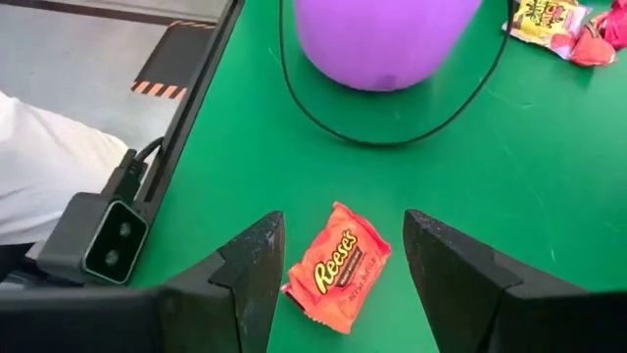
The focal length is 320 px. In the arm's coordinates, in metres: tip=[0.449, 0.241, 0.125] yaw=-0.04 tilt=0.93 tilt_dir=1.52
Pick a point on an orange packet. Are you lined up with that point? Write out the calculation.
Orange packet: pixel (334, 276)
Spot straight below the gripper: (328, 294)
Gap right in the image ≈ 0.005 m
Gap up in the image ≈ 0.011 m
Image right, in the arm's axes = (cos(yaw), sin(yaw)) = (cos(-0.04), sin(-0.04)) = (0.999, -0.040)
Image up, in the arm's axes = (-sin(yaw), cos(yaw)) = (0.040, 0.999)
Move = gap right × image right + gap up × image up = 0.005 × (0.999, -0.040) + 0.011 × (0.040, 0.999) = (0.005, 0.011) m
Goal = tip + move = (0.449, 0.241) + (0.005, 0.011) = (0.454, 0.252) m
Length of the move = √(0.005² + 0.011²) = 0.012 m
Lined up (within 0.02 m)? 0.012 < 0.02, so yes
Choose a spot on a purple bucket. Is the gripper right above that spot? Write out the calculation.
Purple bucket: pixel (377, 43)
Spot straight below the gripper: (328, 294)
Gap right in the image ≈ 0.038 m
Gap up in the image ≈ 0.167 m
Image right, in the arm's axes = (cos(yaw), sin(yaw)) = (cos(-0.04), sin(-0.04)) = (0.999, -0.040)
Image up, in the arm's axes = (-sin(yaw), cos(yaw)) = (0.040, 0.999)
Move = gap right × image right + gap up × image up = 0.038 × (0.999, -0.040) + 0.167 × (0.040, 0.999) = (0.045, 0.165) m
Goal = tip + move = (0.449, 0.241) + (0.045, 0.165) = (0.494, 0.406) m
Length of the move = √(0.045² + 0.165²) = 0.171 m
Lined up (within 0.02 m)? 0.171 ≥ 0.02, so no
